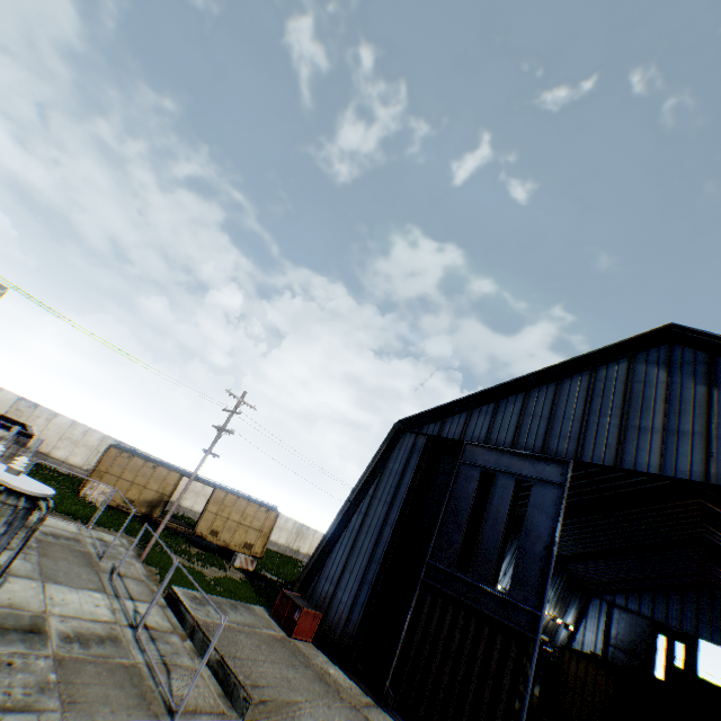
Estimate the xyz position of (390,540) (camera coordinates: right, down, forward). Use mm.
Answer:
(1385, 8333, 16719)

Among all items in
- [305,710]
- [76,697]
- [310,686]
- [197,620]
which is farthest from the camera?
[197,620]

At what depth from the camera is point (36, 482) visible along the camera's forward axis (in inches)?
376

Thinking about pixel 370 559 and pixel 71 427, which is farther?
pixel 71 427

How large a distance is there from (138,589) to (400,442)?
13156mm

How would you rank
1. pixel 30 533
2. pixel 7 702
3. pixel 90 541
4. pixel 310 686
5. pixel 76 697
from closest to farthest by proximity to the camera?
pixel 7 702 → pixel 76 697 → pixel 30 533 → pixel 310 686 → pixel 90 541

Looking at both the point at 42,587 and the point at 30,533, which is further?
the point at 42,587

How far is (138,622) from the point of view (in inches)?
463

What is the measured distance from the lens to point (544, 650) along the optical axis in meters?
36.9

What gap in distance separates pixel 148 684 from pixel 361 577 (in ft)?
31.2

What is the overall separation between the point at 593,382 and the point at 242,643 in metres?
16.9

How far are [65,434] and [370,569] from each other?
25.5 metres

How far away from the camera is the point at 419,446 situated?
19.0m

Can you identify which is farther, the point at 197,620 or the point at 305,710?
the point at 197,620

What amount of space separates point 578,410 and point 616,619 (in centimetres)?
4739

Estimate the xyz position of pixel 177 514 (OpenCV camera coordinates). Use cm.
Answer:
(-1607, 1350, 3164)

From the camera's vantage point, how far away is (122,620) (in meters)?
11.4

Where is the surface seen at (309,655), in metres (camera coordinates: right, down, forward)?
(-2.05, 11.79, 14.42)

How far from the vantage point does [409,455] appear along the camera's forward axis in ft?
62.5

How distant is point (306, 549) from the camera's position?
42.8 meters

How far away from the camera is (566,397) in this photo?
1582 cm

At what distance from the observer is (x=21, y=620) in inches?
363

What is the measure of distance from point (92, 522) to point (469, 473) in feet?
65.4
